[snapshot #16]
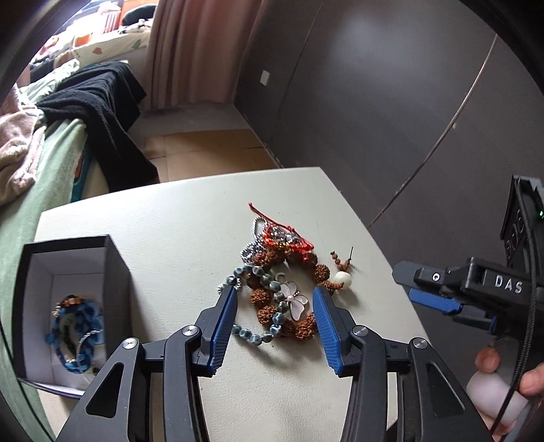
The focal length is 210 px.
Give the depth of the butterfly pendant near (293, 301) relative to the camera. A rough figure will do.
185 mm
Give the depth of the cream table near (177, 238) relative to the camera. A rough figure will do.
191 mm
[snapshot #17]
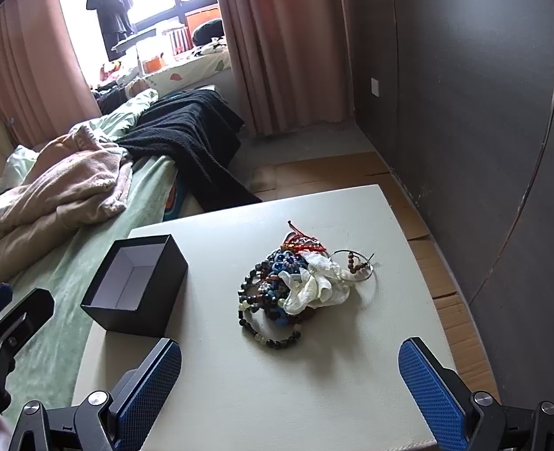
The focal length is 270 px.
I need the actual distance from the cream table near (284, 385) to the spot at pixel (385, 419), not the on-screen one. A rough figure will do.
94 mm
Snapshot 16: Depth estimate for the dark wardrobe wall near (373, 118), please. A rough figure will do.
518 mm
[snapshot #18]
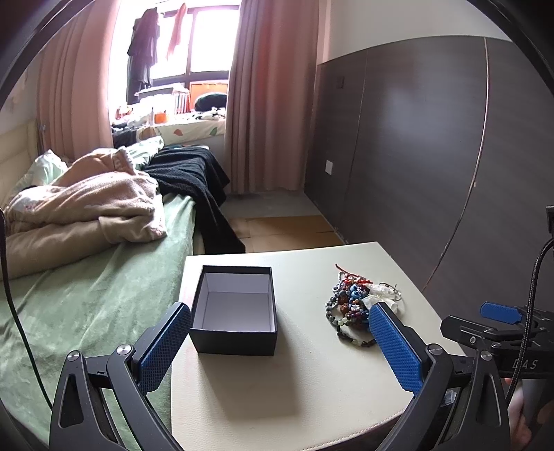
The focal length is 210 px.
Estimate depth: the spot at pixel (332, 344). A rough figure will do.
264 mm
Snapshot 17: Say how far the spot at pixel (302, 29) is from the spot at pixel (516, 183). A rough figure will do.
1341 mm
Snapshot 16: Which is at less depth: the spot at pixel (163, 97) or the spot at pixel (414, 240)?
The spot at pixel (414, 240)
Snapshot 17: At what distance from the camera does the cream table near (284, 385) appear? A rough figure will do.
211 mm
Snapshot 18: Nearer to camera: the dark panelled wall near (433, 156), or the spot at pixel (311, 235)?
The dark panelled wall near (433, 156)
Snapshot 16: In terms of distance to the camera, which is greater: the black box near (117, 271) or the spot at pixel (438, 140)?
The spot at pixel (438, 140)
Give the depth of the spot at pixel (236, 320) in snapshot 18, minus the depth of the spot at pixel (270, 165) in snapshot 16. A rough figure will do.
-745 mm
